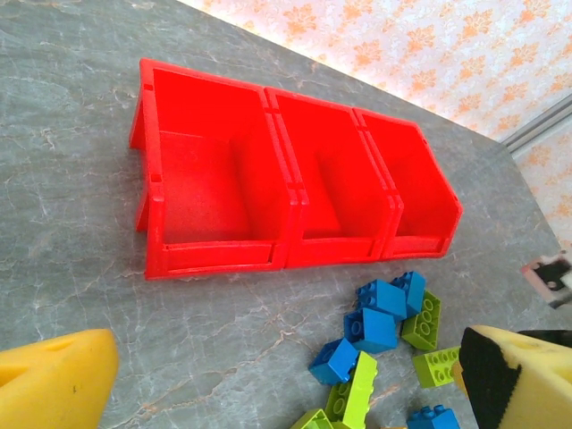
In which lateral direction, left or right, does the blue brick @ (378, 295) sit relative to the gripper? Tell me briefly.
Right for the blue brick @ (378, 295).
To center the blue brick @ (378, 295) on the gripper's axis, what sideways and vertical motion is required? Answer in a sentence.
In the gripper's frame, pointing the fingers straight at the blue brick @ (378, 295) calls for a shift of 94mm to the right and 156mm down.
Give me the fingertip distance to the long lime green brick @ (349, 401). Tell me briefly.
Roughly 229mm.
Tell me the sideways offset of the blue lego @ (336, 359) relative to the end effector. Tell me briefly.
43mm to the right or so.
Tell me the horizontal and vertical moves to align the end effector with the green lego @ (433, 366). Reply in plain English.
Needs 153mm to the right and 225mm down to point at the green lego @ (433, 366).
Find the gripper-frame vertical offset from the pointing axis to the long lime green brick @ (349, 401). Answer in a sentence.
In the tool frame, the vertical correction needed to align with the long lime green brick @ (349, 401) is 187mm down.
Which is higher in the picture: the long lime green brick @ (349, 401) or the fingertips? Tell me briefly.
In the picture, the fingertips appear higher than the long lime green brick @ (349, 401).
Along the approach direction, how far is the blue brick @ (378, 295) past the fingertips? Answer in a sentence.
That'd be 217mm.
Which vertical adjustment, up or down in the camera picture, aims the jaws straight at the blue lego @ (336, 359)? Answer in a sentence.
Head down to aim at the blue lego @ (336, 359).
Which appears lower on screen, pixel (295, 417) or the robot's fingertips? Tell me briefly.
Pixel (295, 417) is lower in the photo.
